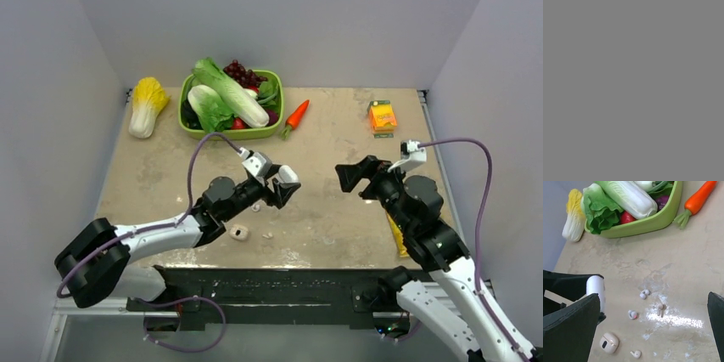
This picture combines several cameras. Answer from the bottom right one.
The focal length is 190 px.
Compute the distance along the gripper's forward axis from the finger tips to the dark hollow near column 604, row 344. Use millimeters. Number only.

84

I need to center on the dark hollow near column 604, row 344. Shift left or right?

left

